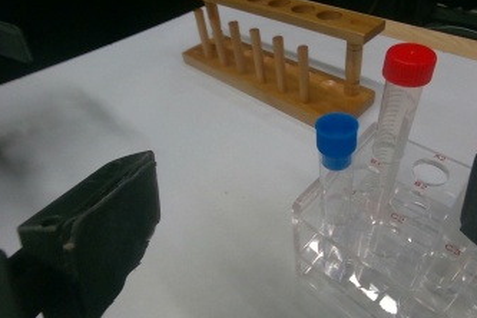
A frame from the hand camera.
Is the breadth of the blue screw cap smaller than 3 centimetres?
yes

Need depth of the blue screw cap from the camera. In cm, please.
11.9

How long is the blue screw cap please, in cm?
2.2

